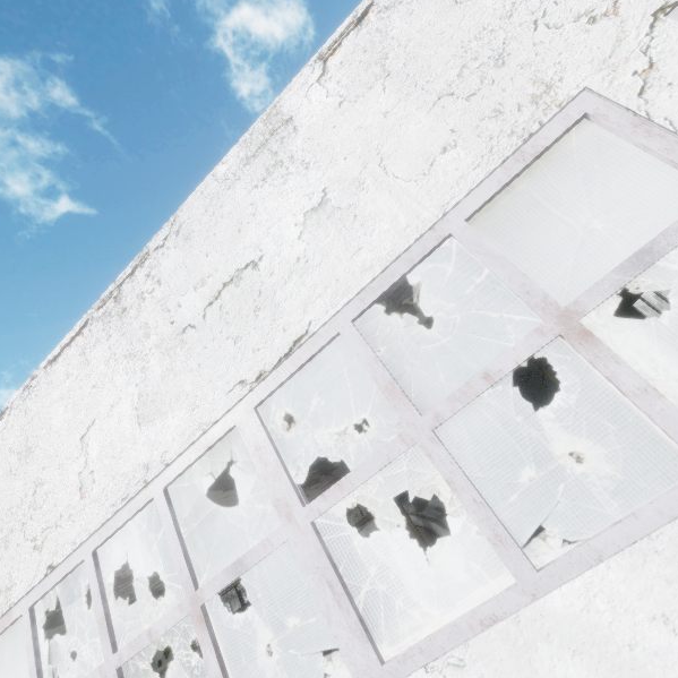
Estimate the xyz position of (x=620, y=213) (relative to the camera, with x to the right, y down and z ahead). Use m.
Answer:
(9.19, -4.11, 11.74)

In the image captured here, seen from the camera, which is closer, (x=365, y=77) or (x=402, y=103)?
(x=402, y=103)

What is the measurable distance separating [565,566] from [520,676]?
2.32 ft

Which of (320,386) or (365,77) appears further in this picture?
(320,386)

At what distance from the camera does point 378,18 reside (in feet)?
12.8

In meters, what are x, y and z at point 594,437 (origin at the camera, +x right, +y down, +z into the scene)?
(6.22, 2.39, 8.82)

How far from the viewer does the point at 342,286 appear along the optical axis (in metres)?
3.38

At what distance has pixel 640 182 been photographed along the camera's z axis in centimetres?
1048

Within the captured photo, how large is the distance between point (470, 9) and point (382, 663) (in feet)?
18.3

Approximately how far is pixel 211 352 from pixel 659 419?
3792mm

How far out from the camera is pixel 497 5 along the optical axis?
3270 millimetres

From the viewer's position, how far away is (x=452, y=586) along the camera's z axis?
7.83 meters

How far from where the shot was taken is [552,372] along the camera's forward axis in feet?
59.9

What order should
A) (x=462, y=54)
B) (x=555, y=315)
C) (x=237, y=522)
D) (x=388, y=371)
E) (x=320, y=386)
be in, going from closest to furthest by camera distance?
1. (x=555, y=315)
2. (x=388, y=371)
3. (x=462, y=54)
4. (x=320, y=386)
5. (x=237, y=522)

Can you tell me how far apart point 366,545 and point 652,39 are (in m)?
10.0

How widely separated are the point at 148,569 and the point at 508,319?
1707 centimetres

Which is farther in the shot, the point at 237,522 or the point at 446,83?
the point at 237,522

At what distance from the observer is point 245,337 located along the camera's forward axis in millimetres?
3783

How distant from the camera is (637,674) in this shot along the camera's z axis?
1994 millimetres

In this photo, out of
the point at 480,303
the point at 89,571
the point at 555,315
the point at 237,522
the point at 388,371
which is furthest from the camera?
the point at 237,522

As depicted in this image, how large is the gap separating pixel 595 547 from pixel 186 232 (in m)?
4.99

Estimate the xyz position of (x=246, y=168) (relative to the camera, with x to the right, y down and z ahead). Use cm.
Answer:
(-112, -206, 435)

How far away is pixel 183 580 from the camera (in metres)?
3.52
